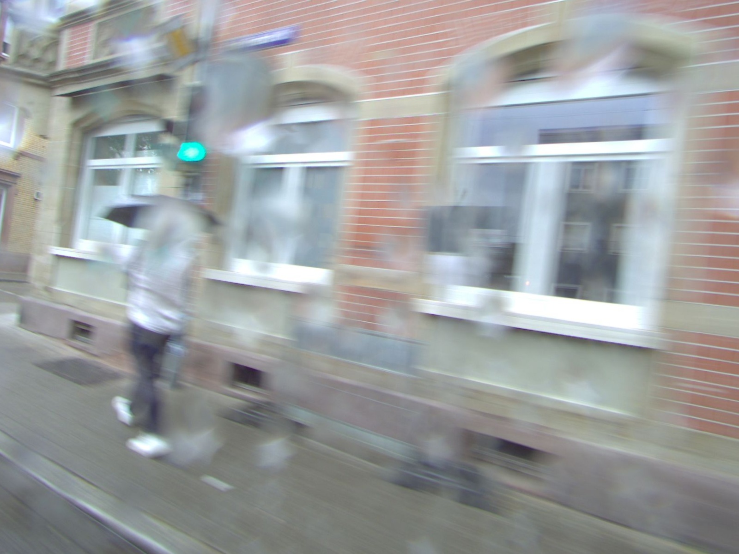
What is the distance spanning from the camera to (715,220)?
118 inches

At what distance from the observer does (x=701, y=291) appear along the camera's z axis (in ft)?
9.84

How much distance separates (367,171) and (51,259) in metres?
5.43

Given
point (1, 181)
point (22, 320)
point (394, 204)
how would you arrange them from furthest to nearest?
1. point (1, 181)
2. point (22, 320)
3. point (394, 204)

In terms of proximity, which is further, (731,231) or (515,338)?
(515,338)

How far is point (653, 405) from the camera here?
303 centimetres

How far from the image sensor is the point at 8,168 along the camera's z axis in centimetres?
1850

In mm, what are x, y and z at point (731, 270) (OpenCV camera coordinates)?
(2300, -39, 2927)

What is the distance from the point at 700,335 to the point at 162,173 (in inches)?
223

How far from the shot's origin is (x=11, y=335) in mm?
6623

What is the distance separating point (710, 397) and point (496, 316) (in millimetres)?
1432

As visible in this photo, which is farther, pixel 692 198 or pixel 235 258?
pixel 235 258

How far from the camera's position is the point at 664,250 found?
3201 millimetres

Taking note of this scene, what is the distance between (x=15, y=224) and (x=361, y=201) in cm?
2078

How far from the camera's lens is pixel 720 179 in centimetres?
301

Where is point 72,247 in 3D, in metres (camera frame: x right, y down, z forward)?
(-4.58, -0.43, 6.99)

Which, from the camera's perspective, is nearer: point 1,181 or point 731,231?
point 731,231

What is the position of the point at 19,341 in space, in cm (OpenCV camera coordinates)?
(-488, 87, 628)

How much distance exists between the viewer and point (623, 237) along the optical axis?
7455mm

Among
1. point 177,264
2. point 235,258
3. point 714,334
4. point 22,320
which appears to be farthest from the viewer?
point 22,320

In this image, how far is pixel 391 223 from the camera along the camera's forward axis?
418 centimetres

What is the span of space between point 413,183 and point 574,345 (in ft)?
6.08

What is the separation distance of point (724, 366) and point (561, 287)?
16.8 ft
